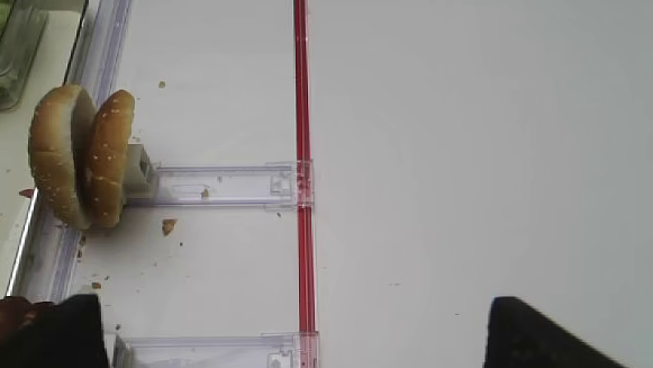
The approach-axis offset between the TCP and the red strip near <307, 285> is two hundred twenty millimetres.
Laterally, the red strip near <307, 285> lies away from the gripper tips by nine millimetres to the right.
